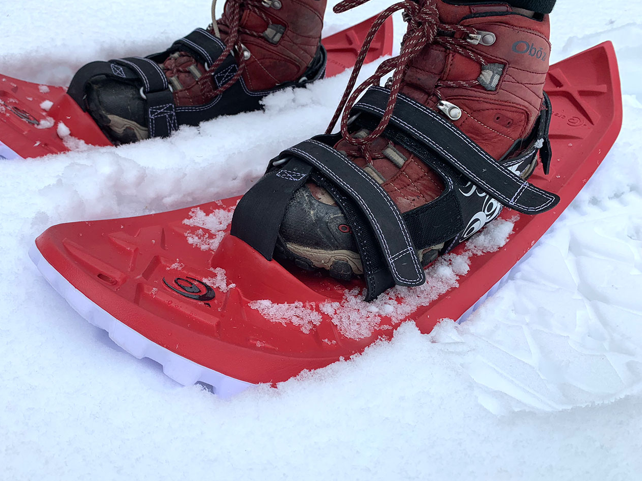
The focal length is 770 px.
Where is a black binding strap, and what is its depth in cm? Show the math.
Location: (460, 151)
Edge pixels: (368, 90), (547, 209)
Apparent size = sqrt((547 - 368)^2 + (209 - 90)^2) = 215 px
Real size ≈ 17.7 cm
Depth = focal length * real size / apparent size = 770 * 17.7 / 215 = 63.4 cm
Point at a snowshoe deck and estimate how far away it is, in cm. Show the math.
Location: (297, 308)
Edge pixels: (86, 317), (614, 138)
Apparent size = sqrt((614 - 86)^2 + (317 - 138)^2) = 558 px
Real size ≈ 45.1 cm
Depth = focal length * real size / apparent size = 770 * 45.1 / 558 = 62.2 cm
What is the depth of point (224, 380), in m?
0.562
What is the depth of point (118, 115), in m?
0.835
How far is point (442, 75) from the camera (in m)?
0.638
